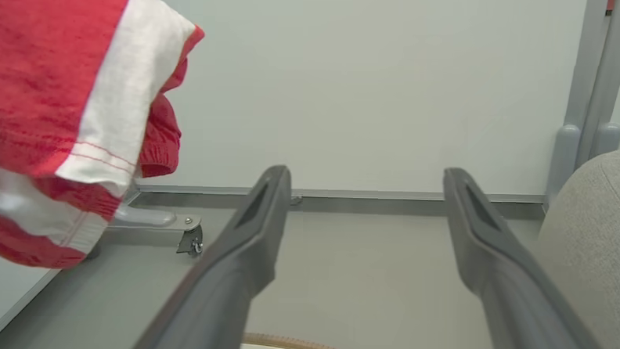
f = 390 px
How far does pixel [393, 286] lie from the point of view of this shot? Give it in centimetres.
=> 70.8
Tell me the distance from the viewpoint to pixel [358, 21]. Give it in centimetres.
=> 63.3
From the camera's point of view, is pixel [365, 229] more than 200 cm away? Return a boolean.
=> false
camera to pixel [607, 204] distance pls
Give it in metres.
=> 0.353
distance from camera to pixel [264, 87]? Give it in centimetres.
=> 75.0
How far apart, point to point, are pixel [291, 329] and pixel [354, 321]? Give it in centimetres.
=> 10.6
